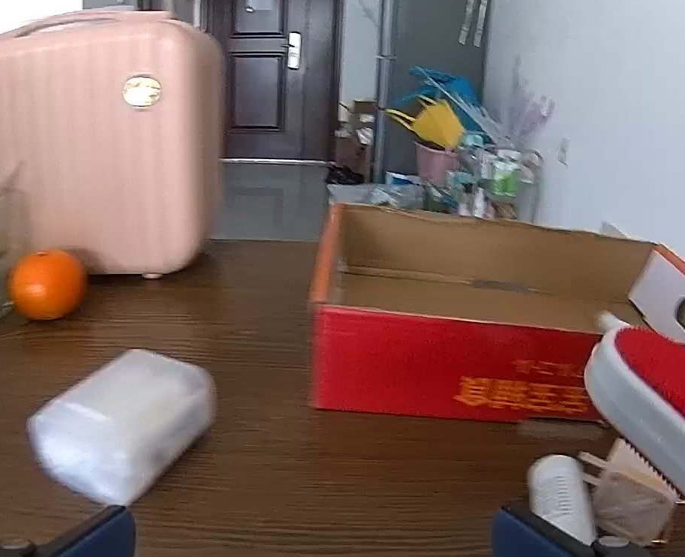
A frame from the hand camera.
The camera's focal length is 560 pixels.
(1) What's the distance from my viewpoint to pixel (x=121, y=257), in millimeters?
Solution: 477 millimeters or so.
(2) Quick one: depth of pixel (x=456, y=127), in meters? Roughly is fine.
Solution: 2.54 meters, roughly.
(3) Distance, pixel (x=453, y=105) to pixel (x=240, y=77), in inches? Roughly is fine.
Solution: approx 100 inches
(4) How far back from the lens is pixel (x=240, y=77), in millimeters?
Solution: 4482 millimeters from the camera.
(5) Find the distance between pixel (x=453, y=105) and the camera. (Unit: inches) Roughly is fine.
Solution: 100 inches from the camera.
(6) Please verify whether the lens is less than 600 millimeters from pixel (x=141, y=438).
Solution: Yes.
